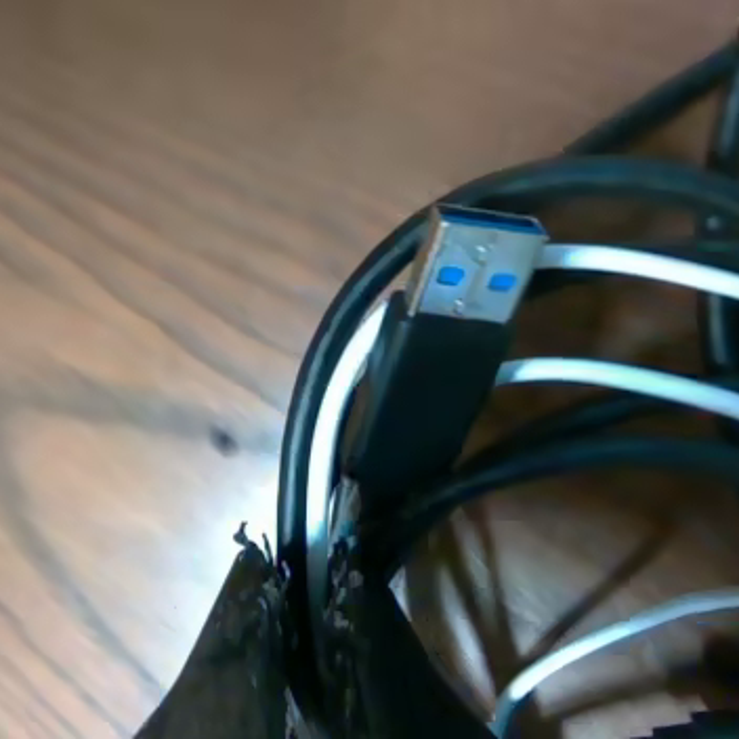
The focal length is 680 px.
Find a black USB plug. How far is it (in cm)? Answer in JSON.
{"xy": [458, 299], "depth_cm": 8.5}
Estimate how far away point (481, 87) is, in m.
0.133
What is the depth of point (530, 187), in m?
0.097
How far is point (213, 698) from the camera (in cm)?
6.2
